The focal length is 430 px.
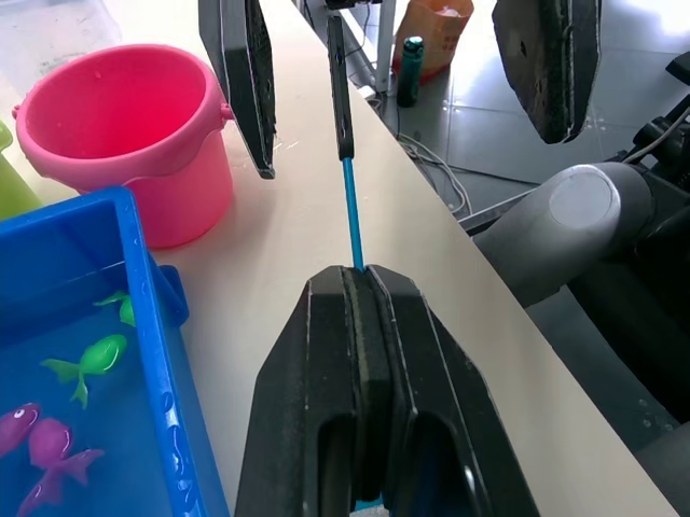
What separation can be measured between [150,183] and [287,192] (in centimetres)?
11.7

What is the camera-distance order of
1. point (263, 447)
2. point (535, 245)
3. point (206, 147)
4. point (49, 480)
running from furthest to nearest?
point (535, 245) → point (206, 147) → point (49, 480) → point (263, 447)

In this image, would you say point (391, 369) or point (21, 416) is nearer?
point (391, 369)

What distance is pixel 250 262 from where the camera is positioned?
296 millimetres

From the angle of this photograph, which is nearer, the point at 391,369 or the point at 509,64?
the point at 391,369

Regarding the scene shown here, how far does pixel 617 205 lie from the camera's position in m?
0.395

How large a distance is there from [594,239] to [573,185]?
57 millimetres

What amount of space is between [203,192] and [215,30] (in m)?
0.185

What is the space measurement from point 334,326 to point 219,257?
0.247 m

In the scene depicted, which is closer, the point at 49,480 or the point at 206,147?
the point at 49,480

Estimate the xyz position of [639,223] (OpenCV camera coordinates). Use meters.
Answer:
(0.295, -0.033, 0.414)

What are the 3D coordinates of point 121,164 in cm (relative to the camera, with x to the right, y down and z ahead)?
(-11.4, -4.8, 21.9)

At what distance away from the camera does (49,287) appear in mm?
227

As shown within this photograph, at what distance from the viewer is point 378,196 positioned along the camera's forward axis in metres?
0.331

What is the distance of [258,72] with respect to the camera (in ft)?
0.335

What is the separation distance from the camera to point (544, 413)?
0.779ft

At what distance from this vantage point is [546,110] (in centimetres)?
9.6

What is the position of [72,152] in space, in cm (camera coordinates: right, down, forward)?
(-17.1, -6.7, 26.8)

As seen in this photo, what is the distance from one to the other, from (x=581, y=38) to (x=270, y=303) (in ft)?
0.745

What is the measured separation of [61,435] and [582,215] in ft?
1.438

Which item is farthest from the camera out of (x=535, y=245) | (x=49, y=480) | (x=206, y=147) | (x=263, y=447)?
(x=535, y=245)

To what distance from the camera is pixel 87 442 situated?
0.213m

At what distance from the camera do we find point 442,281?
0.287 m
